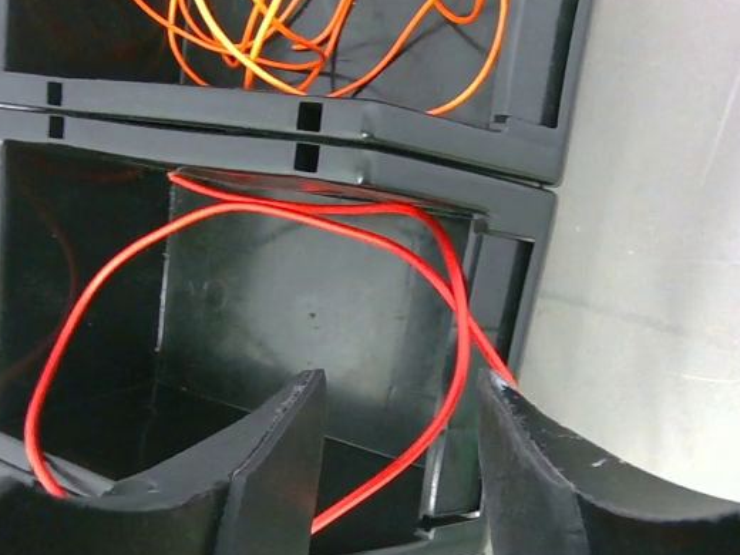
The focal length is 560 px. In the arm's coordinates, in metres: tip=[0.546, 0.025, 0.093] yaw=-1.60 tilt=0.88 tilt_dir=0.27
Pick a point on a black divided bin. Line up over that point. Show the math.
Black divided bin: at (71, 47)
Spot straight below the gripper: (459, 356)
Offset right in the image ≈ -0.122 m
Offset up in the image ≈ 0.110 m
Image right, in the arm's axes = (cos(yaw), sin(yaw)) = (cos(-1.60), sin(-1.60)) = (-0.029, -1.000)
Image up, in the arm's axes = (-sin(yaw), cos(yaw)) = (1.000, -0.029)
Move = offset right * image right + offset up * image up = -0.122 * (-0.029, -1.000) + 0.110 * (1.000, -0.029) = (0.114, 0.119) m
Goal = tip + move = (0.546, 0.025) + (0.114, 0.119) = (0.660, 0.144) m
Distance to move = sqrt(0.114^2 + 0.119^2) = 0.165 m
Lined up before the move (within 0.02 m)? 0.165 >= 0.02, so no
